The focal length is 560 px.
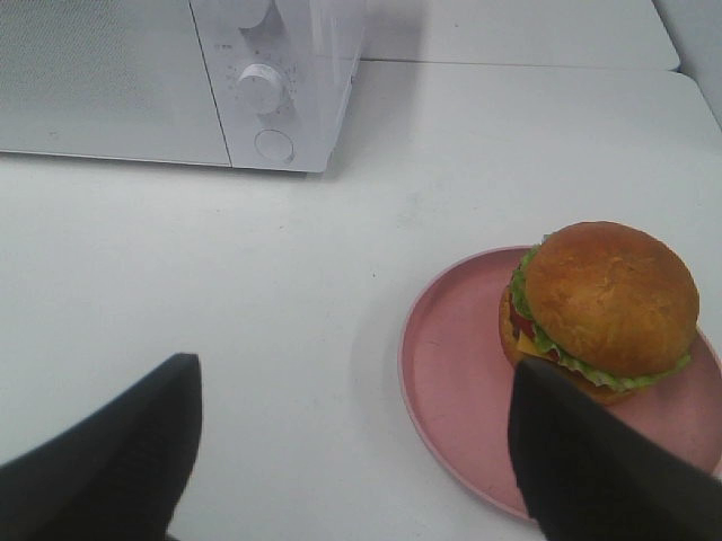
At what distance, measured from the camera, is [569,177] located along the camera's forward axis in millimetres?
541

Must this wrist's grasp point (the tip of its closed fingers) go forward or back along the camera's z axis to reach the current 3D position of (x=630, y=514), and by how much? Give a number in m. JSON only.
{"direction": "back", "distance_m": 0.042}

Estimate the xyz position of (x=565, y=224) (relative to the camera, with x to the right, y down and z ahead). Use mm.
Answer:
(179, -22, 497)

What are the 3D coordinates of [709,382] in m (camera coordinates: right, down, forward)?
(0.222, 0.085, 0.364)

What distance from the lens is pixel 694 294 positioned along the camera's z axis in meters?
0.329

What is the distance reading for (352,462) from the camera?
35.7cm

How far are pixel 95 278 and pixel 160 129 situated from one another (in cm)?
15.0

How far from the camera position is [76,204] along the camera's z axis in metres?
0.538

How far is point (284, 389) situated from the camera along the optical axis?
1.295ft

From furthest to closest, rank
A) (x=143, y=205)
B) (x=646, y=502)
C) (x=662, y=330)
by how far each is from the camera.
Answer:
(x=143, y=205) → (x=662, y=330) → (x=646, y=502)

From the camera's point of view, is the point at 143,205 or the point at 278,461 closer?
the point at 278,461

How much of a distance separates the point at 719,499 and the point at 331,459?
1.016 ft

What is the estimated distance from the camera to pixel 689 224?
19.41 inches

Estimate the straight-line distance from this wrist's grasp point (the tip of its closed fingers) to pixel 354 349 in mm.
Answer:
297

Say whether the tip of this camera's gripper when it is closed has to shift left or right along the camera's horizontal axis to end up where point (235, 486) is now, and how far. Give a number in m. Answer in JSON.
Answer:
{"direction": "left", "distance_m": 0.078}

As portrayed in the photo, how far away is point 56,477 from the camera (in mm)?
69

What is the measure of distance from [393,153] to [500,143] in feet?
0.364

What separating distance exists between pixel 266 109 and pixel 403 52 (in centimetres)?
30.2

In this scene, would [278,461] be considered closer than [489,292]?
Yes

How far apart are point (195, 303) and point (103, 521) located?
39.1 centimetres

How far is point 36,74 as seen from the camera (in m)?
0.497

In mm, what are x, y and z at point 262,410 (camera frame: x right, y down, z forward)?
(-67, 110, 384)

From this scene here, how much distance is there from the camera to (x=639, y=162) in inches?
21.75

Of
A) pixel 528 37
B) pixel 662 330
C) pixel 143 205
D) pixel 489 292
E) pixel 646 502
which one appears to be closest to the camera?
pixel 646 502

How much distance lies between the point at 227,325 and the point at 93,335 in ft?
0.343

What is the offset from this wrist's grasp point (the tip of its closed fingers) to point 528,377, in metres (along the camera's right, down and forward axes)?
(0.033, -0.006, -0.008)

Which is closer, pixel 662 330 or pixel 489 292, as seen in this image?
pixel 662 330
